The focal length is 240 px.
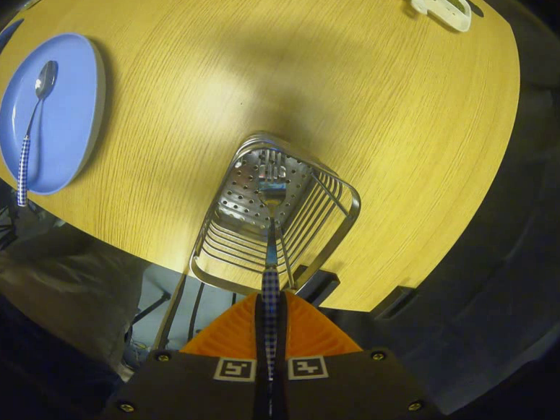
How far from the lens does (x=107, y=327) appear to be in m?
0.258

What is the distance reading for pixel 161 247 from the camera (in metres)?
0.250

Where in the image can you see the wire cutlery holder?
(303, 223)

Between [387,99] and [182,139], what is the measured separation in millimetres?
206

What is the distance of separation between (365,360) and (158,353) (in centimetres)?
7.8

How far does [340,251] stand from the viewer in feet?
0.886

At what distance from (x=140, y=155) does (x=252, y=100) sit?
12.5 centimetres

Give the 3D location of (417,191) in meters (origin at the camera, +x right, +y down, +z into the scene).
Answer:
(0.160, -0.023, 0.243)

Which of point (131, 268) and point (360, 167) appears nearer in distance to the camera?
point (360, 167)

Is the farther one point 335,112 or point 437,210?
point 437,210

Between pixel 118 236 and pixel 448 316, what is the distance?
1.492ft

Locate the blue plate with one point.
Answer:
[72,121]

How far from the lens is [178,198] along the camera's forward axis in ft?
0.738

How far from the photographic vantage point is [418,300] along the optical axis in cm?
30.2

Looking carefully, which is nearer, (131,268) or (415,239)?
(415,239)

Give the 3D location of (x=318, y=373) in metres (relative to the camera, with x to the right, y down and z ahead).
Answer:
(0.013, 0.063, 0.061)

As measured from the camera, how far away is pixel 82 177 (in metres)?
0.197

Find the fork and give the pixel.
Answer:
(271, 251)

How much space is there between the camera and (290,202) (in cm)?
23.1

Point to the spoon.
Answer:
(45, 81)

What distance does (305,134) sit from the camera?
0.207 metres
